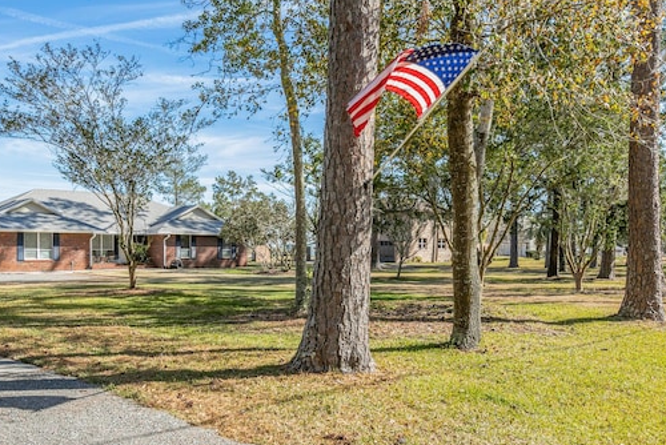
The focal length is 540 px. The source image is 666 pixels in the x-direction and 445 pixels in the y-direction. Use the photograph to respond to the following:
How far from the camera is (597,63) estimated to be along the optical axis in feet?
23.0

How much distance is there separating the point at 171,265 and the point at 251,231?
6197 millimetres

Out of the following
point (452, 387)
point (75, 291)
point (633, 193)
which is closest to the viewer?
point (452, 387)

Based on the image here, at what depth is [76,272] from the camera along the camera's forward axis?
28311mm

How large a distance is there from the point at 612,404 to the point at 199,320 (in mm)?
7930

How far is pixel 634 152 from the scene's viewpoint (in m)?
11.1

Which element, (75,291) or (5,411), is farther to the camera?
(75,291)

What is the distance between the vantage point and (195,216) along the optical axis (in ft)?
119

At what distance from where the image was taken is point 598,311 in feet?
41.2

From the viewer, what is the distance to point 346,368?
240 inches

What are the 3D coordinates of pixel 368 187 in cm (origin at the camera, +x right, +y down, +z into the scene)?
(39, -40, 619)

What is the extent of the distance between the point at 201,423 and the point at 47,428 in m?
1.27

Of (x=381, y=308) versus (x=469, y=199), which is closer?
(x=469, y=199)

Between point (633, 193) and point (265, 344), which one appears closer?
point (265, 344)

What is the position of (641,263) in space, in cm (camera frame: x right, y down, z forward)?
(606, 81, 1112)

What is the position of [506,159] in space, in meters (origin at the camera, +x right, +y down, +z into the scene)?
(3.76, -1.37, 12.15)

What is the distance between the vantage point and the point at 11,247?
27.2 metres

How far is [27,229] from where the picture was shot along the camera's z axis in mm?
27260

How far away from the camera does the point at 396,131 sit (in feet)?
36.7

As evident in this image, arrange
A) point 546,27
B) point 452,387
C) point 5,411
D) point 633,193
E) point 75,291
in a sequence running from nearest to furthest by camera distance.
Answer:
point 5,411 → point 452,387 → point 546,27 → point 633,193 → point 75,291

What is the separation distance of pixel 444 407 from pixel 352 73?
365 cm

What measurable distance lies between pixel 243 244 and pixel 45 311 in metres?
22.6

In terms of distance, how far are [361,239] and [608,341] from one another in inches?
203
